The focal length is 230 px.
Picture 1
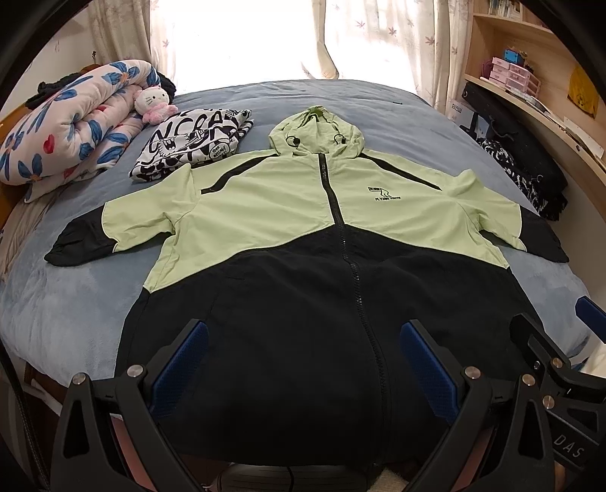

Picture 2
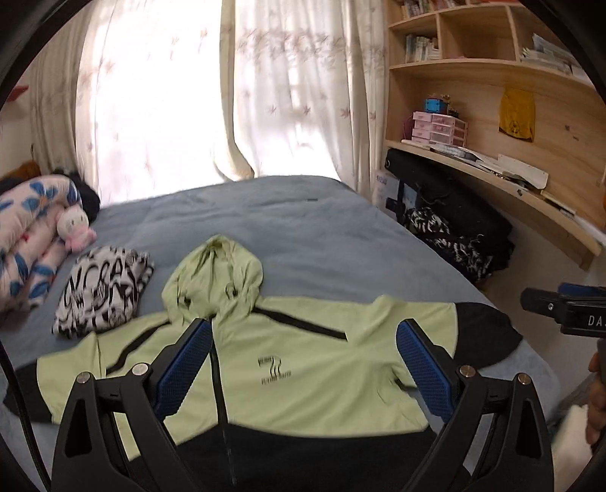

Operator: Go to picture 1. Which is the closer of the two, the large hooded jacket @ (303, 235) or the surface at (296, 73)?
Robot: Should be the large hooded jacket @ (303, 235).
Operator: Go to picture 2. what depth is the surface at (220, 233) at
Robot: 71.9 cm, roughly.
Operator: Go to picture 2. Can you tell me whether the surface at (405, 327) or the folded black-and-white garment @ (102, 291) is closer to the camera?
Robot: The surface at (405, 327).
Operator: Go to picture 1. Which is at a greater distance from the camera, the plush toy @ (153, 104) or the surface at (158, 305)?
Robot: It's the plush toy @ (153, 104).
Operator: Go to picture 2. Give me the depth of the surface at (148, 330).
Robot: 39.5 cm, roughly.
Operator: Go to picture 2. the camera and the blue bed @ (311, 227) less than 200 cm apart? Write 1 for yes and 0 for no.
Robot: 1
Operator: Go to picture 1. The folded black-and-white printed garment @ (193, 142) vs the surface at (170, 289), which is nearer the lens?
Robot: That's the surface at (170, 289).
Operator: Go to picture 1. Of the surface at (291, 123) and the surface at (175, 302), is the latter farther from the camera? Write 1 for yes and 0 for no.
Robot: 0
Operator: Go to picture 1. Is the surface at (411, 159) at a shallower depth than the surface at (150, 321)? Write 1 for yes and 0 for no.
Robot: 0
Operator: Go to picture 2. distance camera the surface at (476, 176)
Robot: Its depth is about 63.8 cm.
